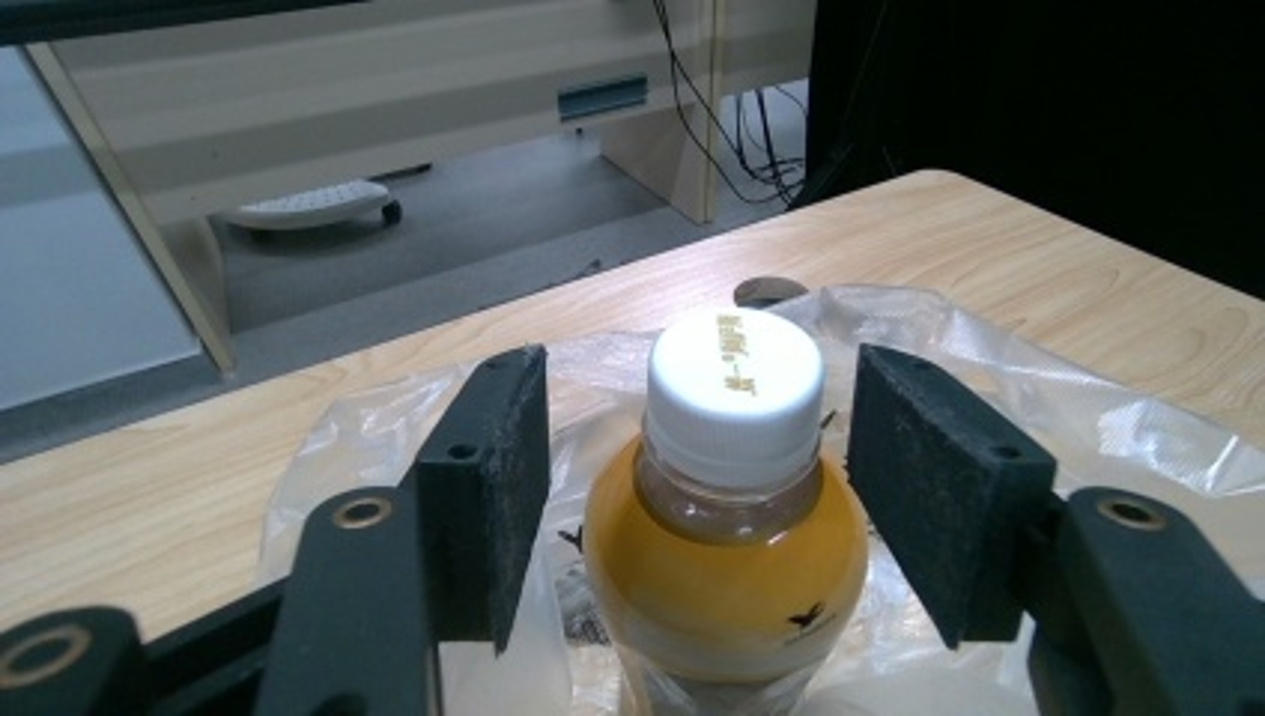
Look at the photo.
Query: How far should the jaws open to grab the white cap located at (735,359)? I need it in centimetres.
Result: 2.8 cm
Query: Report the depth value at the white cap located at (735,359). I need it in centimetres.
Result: 10.7 cm
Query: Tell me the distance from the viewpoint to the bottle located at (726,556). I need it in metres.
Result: 0.113 m
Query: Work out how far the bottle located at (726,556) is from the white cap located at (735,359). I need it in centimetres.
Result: 3.5 cm
